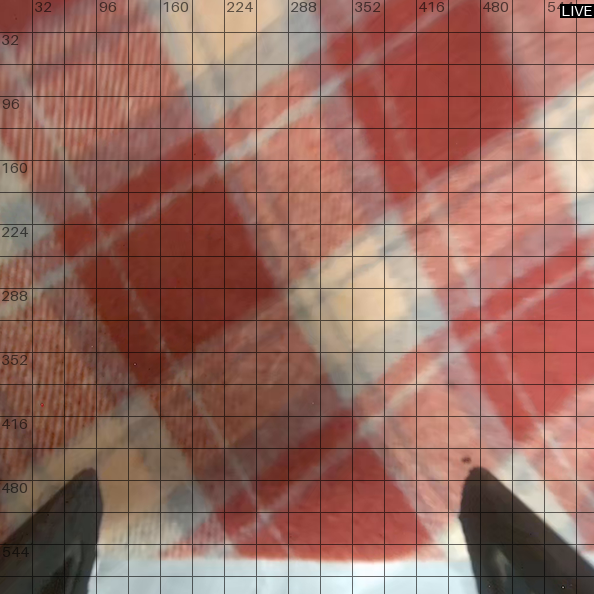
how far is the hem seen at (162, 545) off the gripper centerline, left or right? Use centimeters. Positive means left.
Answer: 3.9
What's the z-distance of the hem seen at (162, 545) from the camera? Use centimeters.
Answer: 13.0
